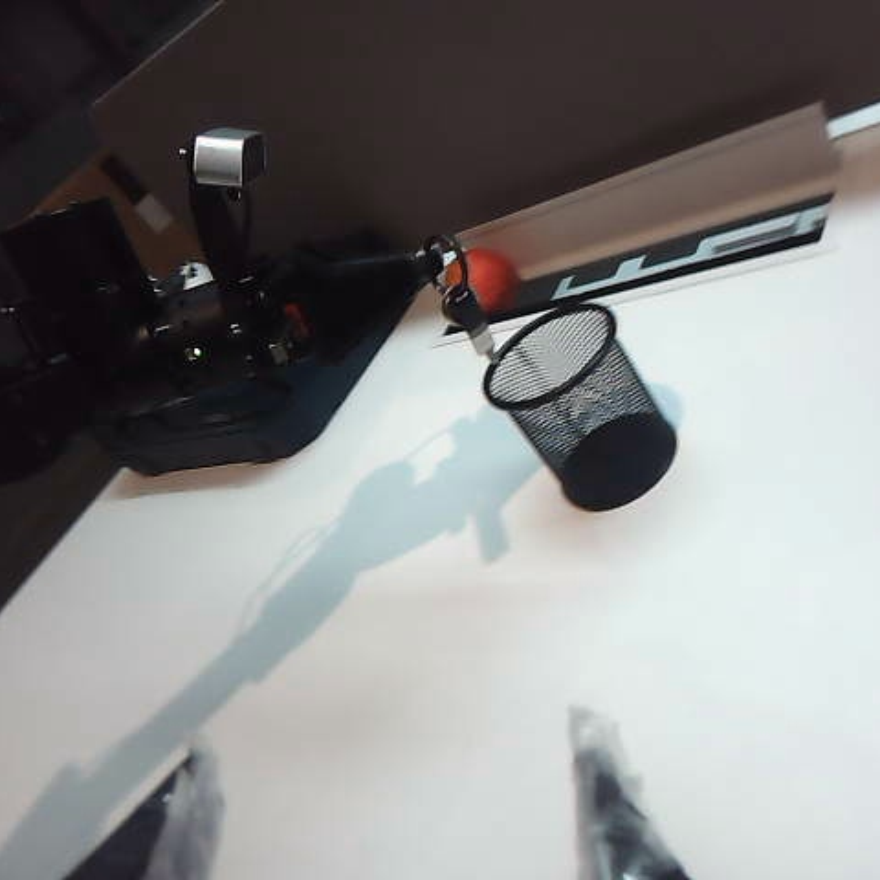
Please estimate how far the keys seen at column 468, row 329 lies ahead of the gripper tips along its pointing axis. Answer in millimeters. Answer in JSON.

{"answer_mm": 384}

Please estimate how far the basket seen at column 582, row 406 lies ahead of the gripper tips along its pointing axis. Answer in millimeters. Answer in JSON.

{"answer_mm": 357}

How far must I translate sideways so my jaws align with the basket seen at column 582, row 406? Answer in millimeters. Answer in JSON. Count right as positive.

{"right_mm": 64}

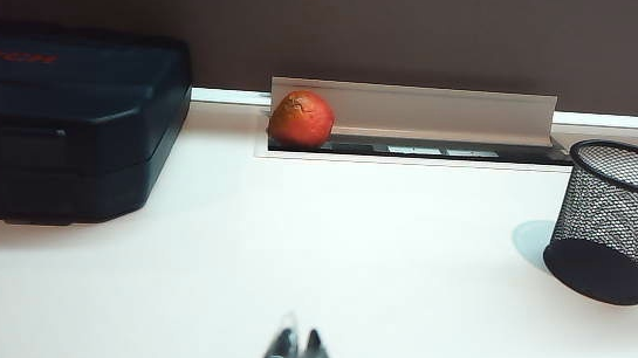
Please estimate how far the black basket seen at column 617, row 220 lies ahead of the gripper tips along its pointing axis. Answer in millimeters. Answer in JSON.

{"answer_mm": 245}

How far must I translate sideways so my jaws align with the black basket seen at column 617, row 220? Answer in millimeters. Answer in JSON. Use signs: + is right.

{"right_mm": 200}

